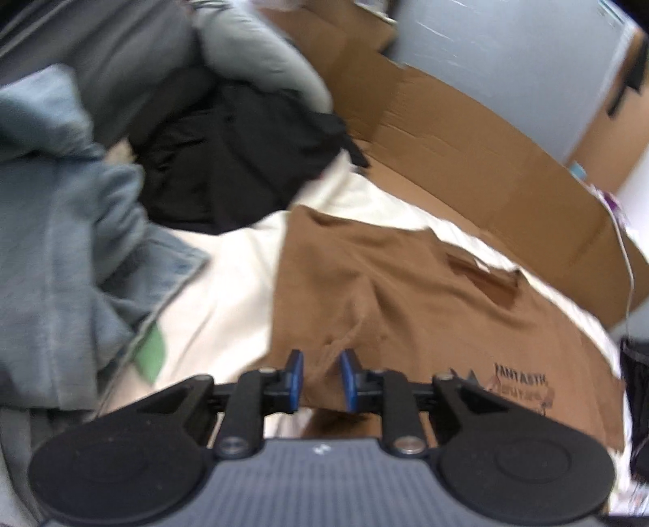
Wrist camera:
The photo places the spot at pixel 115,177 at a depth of 17.1 cm.
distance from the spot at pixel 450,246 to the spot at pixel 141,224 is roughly 36.4 cm
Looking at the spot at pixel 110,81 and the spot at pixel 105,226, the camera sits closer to the spot at pixel 105,226.
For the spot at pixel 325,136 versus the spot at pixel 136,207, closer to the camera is the spot at pixel 136,207.
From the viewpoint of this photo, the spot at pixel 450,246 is 38.3 cm away.
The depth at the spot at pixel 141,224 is 18.7 cm.
